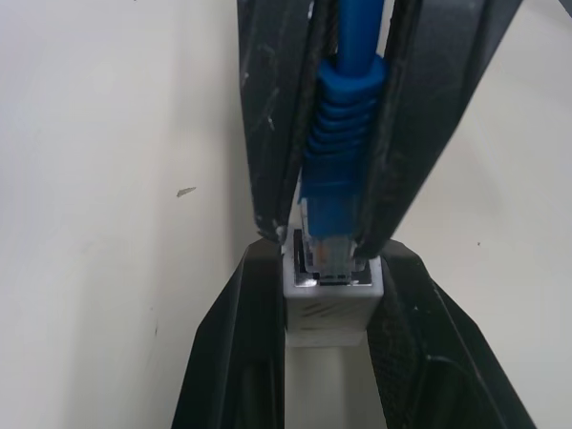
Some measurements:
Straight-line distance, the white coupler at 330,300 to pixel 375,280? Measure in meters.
0.010 m
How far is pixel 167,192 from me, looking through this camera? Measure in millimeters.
128 mm
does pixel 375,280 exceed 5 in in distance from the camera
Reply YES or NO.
NO
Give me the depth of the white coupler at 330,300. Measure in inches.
2.9 in
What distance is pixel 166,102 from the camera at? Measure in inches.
5.9 in
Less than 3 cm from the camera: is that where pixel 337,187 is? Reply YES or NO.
NO
